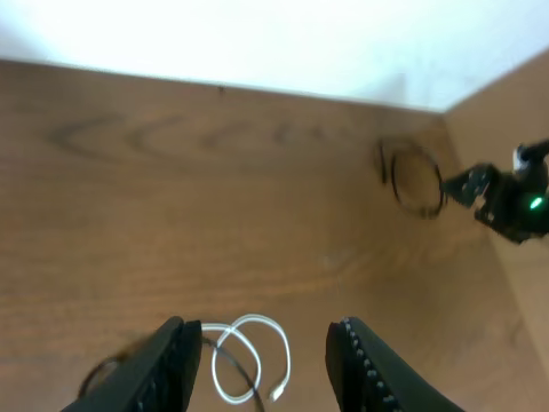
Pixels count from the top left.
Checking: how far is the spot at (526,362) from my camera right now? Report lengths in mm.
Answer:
797 millimetres.
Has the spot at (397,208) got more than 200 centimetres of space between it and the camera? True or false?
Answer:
False.
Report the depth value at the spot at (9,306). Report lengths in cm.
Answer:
35.6 centimetres.
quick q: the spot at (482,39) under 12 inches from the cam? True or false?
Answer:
False.
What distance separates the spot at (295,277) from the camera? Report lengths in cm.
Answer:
55.2 centimetres.
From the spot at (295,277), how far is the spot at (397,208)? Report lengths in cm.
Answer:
30.0 centimetres.
